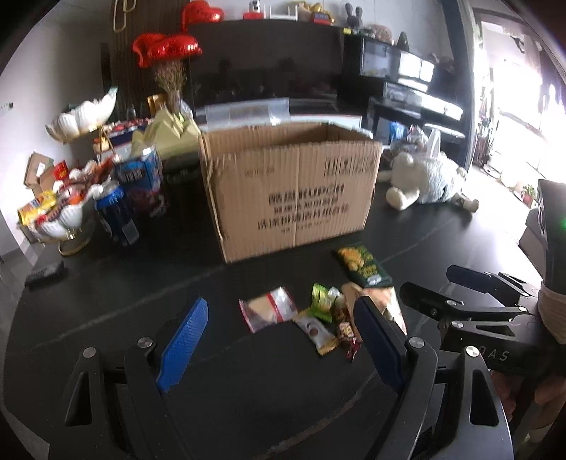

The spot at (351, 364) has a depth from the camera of 7.6 inches.
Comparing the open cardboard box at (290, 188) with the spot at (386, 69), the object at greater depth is the spot at (386, 69).
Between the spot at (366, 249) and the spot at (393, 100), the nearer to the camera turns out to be the spot at (366, 249).
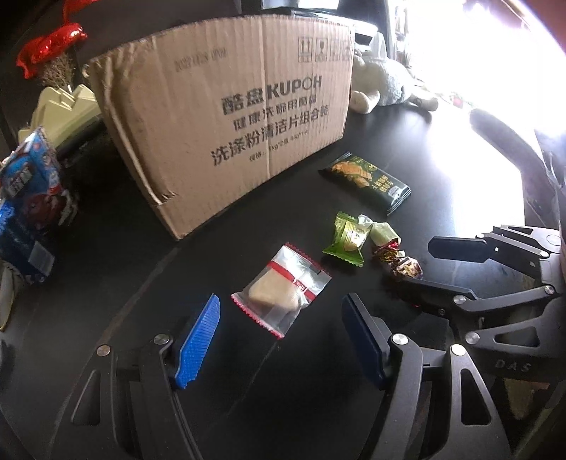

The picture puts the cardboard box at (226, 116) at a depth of 4.9 inches.
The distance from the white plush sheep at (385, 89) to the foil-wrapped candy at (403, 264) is 14.6 inches.
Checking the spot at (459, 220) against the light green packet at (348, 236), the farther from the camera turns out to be the spot at (459, 220).
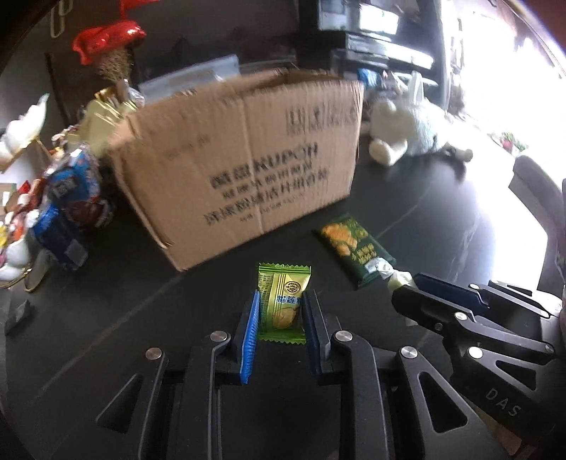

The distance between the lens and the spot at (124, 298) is 7.9 inches.
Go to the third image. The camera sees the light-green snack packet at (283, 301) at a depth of 4.6 inches.
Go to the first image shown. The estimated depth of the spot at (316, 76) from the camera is 52.7 inches.
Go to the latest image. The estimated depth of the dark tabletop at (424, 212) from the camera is 10.2 inches.
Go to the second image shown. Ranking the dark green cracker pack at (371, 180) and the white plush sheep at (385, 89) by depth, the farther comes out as the white plush sheep.
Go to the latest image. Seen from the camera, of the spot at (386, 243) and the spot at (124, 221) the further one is the spot at (124, 221).
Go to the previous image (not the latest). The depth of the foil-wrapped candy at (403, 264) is 5.5 inches.
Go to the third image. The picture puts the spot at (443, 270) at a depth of 7.9 inches.
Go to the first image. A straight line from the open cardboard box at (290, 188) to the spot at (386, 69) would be 74.3 inches long.
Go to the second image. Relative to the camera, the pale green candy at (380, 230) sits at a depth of 6.5 inches.
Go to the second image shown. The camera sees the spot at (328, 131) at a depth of 8.5 inches.
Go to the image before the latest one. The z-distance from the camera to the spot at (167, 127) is 3.9 inches.
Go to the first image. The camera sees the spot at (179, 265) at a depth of 11.6 inches.
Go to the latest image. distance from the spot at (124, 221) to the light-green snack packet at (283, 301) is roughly 12.0 inches
